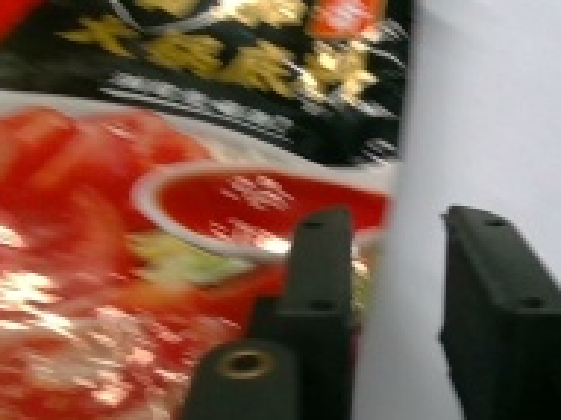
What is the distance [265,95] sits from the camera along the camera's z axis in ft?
0.506

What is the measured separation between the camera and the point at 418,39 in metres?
0.206

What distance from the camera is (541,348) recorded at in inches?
2.75

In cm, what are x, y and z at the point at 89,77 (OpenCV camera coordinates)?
(-4.2, -3.0, 14.9)

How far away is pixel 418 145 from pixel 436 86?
0.026m

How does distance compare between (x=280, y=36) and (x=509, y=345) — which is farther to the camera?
(x=280, y=36)

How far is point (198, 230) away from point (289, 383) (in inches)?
2.36

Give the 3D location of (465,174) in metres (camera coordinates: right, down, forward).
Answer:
(0.052, -0.010, 0.175)

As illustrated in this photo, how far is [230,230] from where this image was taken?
0.403 feet

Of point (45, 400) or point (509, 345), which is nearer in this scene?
point (509, 345)

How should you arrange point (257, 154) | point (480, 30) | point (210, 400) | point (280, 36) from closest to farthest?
point (210, 400)
point (257, 154)
point (280, 36)
point (480, 30)

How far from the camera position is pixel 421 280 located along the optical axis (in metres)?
0.156

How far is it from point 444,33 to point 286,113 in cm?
8.6

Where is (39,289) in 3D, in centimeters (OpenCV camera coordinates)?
(-3.9, 1.3, 10.7)

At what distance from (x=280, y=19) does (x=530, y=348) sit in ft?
0.403

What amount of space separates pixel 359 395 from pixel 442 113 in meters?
0.090

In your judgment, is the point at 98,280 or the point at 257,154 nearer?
the point at 98,280

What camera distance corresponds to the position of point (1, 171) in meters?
0.122

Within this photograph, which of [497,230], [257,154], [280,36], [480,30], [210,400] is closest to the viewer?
[210,400]

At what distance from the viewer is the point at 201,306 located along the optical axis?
0.361 feet

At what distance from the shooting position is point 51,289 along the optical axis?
108 mm

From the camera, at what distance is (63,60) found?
15.3 cm

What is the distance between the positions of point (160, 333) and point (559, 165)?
0.417ft
